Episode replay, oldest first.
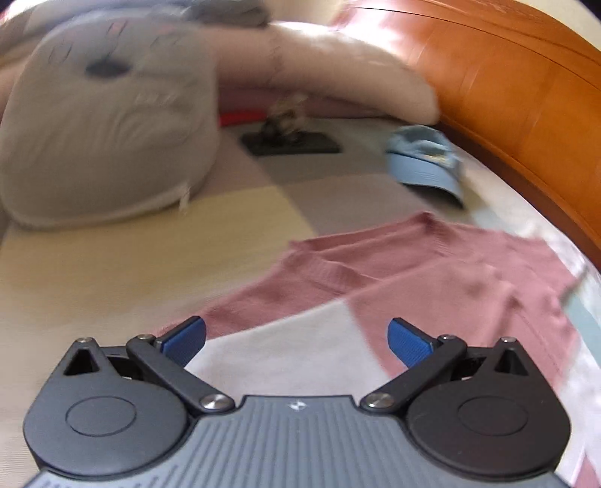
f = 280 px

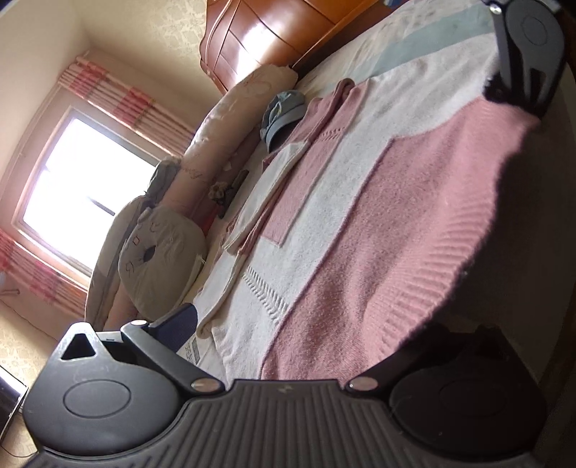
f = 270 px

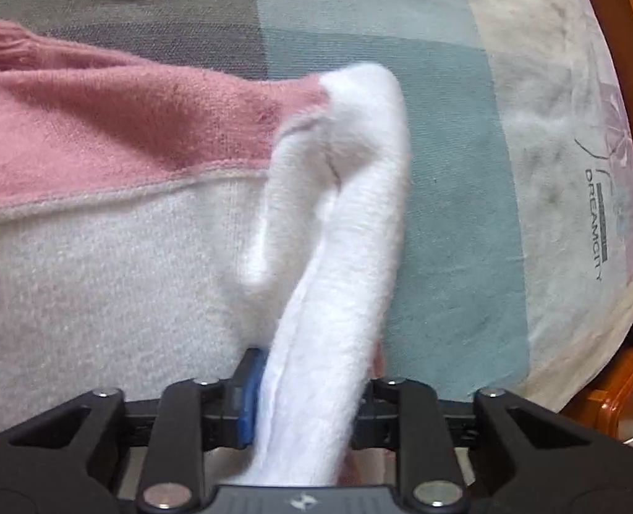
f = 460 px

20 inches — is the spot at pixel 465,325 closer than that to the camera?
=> Yep
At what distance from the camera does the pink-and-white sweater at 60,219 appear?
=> 4.3 inches
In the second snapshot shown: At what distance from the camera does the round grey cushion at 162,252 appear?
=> 27.3 inches
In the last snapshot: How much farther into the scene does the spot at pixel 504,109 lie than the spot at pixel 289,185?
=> 6.1 inches
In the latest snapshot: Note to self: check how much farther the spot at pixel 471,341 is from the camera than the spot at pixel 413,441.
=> 7.6 inches
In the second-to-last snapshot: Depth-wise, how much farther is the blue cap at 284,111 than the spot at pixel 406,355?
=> 22.8 inches
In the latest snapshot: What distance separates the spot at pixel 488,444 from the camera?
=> 3.3 inches
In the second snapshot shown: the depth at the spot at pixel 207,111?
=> 94.5 inches
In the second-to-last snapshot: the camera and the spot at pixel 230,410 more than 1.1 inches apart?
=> Yep
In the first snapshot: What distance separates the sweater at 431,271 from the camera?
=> 10.2 inches
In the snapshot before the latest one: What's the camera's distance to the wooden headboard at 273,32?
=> 34.6 inches
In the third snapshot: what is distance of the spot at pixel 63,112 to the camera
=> 4.6 inches
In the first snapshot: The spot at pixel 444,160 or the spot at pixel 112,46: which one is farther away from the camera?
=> The spot at pixel 444,160
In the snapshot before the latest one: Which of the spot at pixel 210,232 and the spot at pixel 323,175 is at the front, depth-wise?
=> The spot at pixel 323,175
